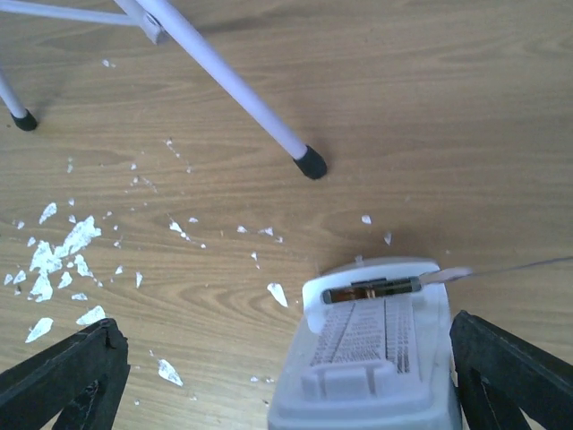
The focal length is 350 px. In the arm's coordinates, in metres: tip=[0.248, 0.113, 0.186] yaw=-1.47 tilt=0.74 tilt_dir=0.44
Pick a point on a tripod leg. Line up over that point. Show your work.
Tripod leg: at (24, 120)
Spot straight below the gripper: (360, 312)
Offset right in the picture ≈ -0.350 m
Offset up in the picture ≈ 0.204 m
Picture right, in the arm's axes = (cos(yaw), sin(yaw)) = (cos(-1.47), sin(-1.47)) = (0.101, -0.995)
Picture up, in the arm's axes = (-sin(yaw), cos(yaw)) = (0.995, 0.101)
Move = offset right * picture right + offset up * picture up = -0.350 * (0.101, -0.995) + 0.204 * (0.995, 0.101) = (0.168, 0.369) m
New position = tip + move = (0.248, 0.113) + (0.168, 0.369) = (0.416, 0.482) m
Length of the move = sqrt(0.168^2 + 0.369^2) = 0.405 m
Lined up to begin with (within 0.02 m)? 0.405 >= 0.02, so no
